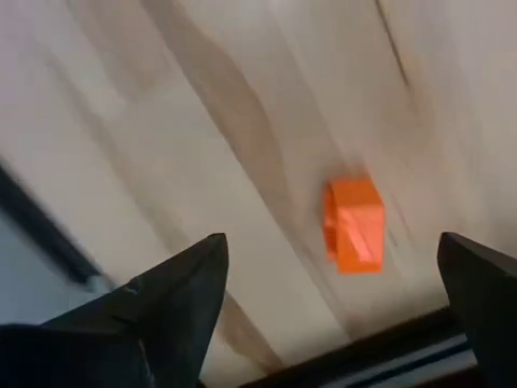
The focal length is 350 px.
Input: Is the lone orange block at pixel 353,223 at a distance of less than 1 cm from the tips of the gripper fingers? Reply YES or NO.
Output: NO
